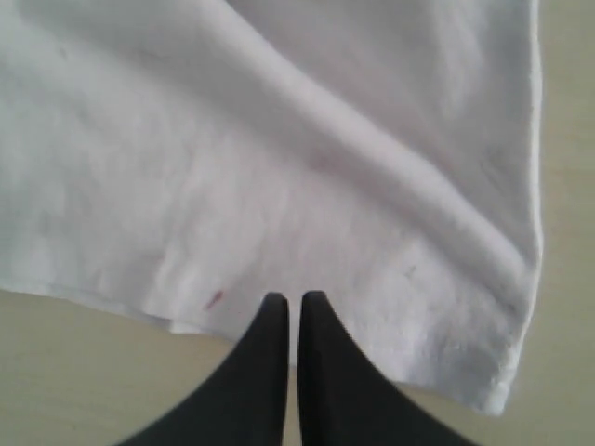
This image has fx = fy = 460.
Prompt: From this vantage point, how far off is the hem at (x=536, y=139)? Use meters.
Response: 0.145 m

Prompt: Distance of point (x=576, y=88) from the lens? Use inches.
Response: 5.6 in

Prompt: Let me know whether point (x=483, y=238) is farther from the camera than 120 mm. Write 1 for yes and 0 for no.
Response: 1

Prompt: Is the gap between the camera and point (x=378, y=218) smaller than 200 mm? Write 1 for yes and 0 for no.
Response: 1

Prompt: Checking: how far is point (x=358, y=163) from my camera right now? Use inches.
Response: 6.2 in

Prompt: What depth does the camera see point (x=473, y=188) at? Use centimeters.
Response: 15.0 cm

